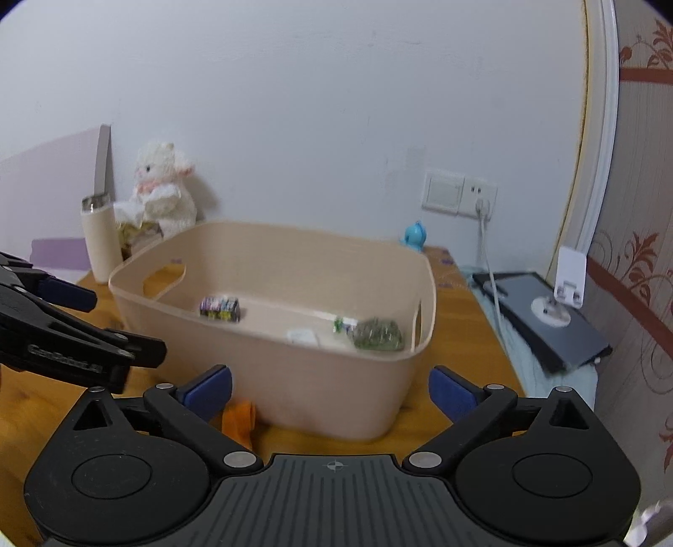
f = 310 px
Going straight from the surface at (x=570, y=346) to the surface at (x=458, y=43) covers 649 mm.
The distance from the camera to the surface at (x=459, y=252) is 711 mm.
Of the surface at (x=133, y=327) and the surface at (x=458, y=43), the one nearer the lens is the surface at (x=133, y=327).
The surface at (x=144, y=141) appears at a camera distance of 600 mm.
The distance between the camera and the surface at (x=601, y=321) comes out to 542 mm.
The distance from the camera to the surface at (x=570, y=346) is 464 mm.
